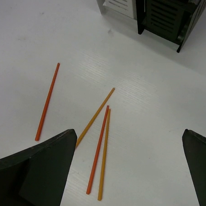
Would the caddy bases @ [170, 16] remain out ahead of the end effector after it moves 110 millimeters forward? yes
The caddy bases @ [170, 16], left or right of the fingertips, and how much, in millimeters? right 76
